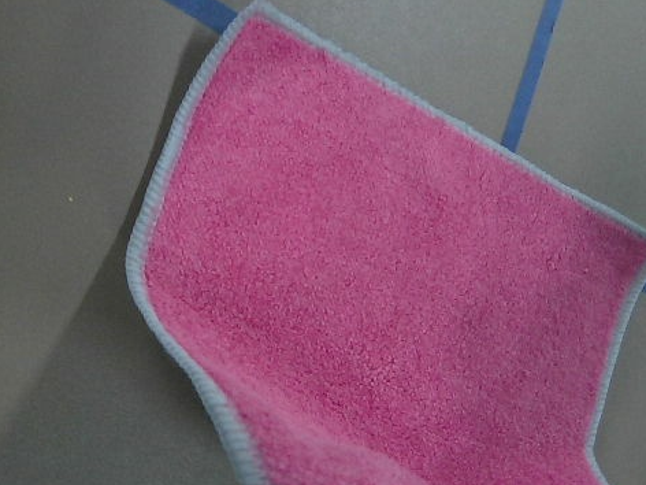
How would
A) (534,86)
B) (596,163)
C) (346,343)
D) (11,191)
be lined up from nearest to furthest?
(11,191), (346,343), (534,86), (596,163)

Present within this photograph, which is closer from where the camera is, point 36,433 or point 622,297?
point 36,433

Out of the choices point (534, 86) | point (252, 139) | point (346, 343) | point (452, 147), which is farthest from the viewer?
point (534, 86)

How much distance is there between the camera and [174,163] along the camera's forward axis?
0.702ft

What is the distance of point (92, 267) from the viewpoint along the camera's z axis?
0.673 ft

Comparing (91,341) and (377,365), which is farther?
(377,365)

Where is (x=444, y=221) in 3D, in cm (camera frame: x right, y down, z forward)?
(5.1, -0.9, 27.0)

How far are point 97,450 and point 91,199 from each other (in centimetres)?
8.2

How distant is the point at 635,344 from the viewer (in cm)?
33.9

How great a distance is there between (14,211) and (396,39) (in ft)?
0.522

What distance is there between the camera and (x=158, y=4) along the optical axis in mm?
212

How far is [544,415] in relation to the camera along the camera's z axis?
0.303 meters

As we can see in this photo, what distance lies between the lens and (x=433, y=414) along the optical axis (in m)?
0.270

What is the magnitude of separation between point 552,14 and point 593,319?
0.490ft

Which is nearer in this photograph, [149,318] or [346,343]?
[149,318]

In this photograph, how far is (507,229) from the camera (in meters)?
0.287

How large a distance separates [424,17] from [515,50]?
5.1 centimetres

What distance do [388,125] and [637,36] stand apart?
0.167 metres

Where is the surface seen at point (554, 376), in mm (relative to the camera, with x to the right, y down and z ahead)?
(110, 64, 307)

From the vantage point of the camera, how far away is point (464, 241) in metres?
0.276

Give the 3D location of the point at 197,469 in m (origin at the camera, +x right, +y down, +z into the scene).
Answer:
(-0.044, 0.080, 0.223)

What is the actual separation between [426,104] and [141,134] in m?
0.118

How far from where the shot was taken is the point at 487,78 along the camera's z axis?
0.930 ft
